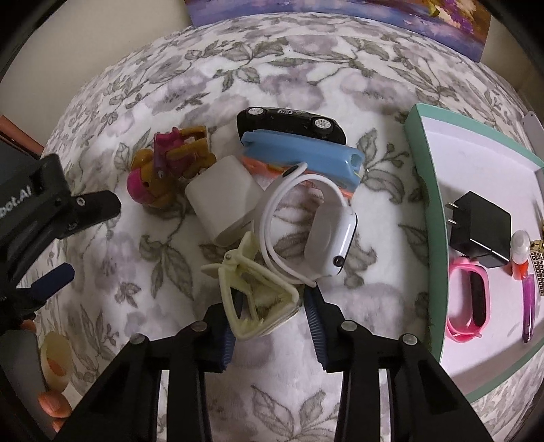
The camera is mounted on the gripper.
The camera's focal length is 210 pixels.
**Please report the distance between the lens and pixel (305,322).
1. 41 centimetres
2. 12 centimetres
3. 74 centimetres
4. 22 centimetres**
2.

**Find the real distance, not the image one, between pixel (305,322) and pixel (222,129).
1. 16 centimetres
2. 56 centimetres
3. 104 centimetres
4. 30 centimetres**
1.

**Is pixel (428,222) nearer the camera than pixel (140,291), or is it the reverse?
1. pixel (428,222)
2. pixel (140,291)**
1.

**Going by depth from the camera, is pixel (222,129) the nearer one relative to pixel (386,274)?
1. Yes
2. No**
2.

**How far does pixel (140,291) sit from pixel (328,237)?
1. 115 centimetres
2. 29 centimetres
3. 15 centimetres
4. 58 centimetres**
3.

**does pixel (245,209) exceed 28 centimetres in distance from the camera
1. No
2. Yes**
1.

**For this image, is pixel (328,237) less than 4 centimetres away from the camera?
1. No
2. Yes**
1.

